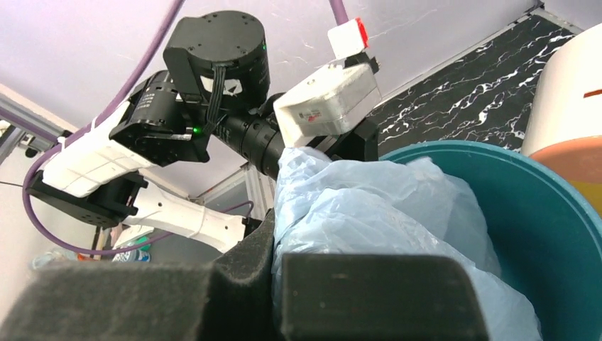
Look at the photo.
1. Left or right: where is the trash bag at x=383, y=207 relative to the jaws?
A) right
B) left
A) right
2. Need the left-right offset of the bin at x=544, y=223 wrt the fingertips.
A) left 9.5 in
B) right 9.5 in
B) right 9.5 in
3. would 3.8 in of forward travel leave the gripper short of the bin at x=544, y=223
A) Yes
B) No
B) No
